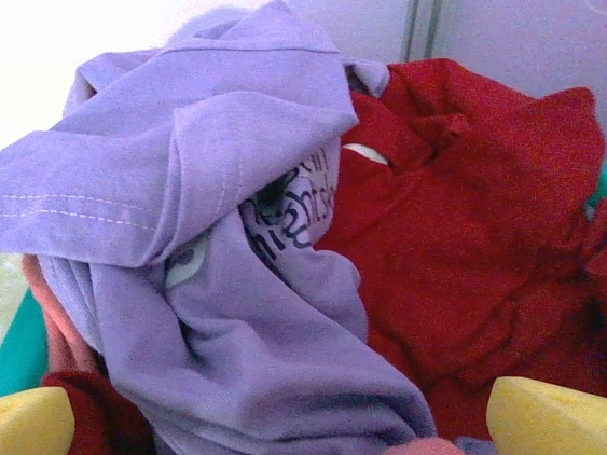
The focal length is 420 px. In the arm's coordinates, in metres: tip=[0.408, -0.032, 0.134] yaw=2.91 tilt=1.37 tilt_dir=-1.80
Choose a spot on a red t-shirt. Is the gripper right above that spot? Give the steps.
Red t-shirt: at (463, 216)
Going straight down, the gripper lands at: (281, 448)
Error right in the image ≈ 0.103 m
Error up in the image ≈ 0.139 m
Image right, in the arm's axes = (cos(yaw), sin(yaw)) = (cos(2.91), sin(2.91)) = (-0.973, 0.230)
Image up, in the arm's axes = (-sin(yaw), cos(yaw)) = (-0.230, -0.973)
Move = error right × image right + error up × image up = 0.103 × (-0.973, 0.230) + 0.139 × (-0.230, -0.973) = (-0.132, -0.112) m
Goal = tip + move = (0.408, -0.032) + (-0.132, -0.112) = (0.276, -0.144) m
Distance to move = √((-0.132)² + (-0.112)²) = 0.173 m
Lined up (within 0.02 m)? 0.173 ≥ 0.02, so no
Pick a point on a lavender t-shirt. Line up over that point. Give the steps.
Lavender t-shirt: at (192, 195)
Going straight down, the gripper lands at: (281, 448)
Error right in the image ≈ -0.026 m
Error up in the image ≈ 0.061 m
Image right, in the arm's axes = (cos(yaw), sin(yaw)) = (cos(2.91), sin(2.91)) = (-0.973, 0.230)
Image up, in the arm's axes = (-sin(yaw), cos(yaw)) = (-0.230, -0.973)
Move = error right × image right + error up × image up = -0.026 × (-0.973, 0.230) + 0.061 × (-0.230, -0.973) = (0.011, -0.065) m
Goal = tip + move = (0.408, -0.032) + (0.011, -0.065) = (0.419, -0.097) m
Distance to move = √(0.011² + (-0.065)²) = 0.066 m
Lined up already (within 0.02 m)? 0.066 ≥ 0.02, so no
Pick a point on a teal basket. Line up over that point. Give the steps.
Teal basket: at (15, 357)
Going straight down, the gripper lands at: (281, 448)
Error right in the image ≈ -0.079 m
Error up in the image ≈ 0.027 m
Image right, in the arm's axes = (cos(yaw), sin(yaw)) = (cos(2.91), sin(2.91)) = (-0.973, 0.230)
Image up, in the arm's axes = (-sin(yaw), cos(yaw)) = (-0.230, -0.973)
Move = error right × image right + error up × image up = -0.079 × (-0.973, 0.230) + 0.027 × (-0.230, -0.973) = (0.071, -0.044) m
Goal = tip + move = (0.408, -0.032) + (0.071, -0.044) = (0.479, -0.076) m
Distance to move = √(0.071² + (-0.044)²) = 0.084 m
Lined up already (within 0.02 m)? 0.084 ≥ 0.02, so no
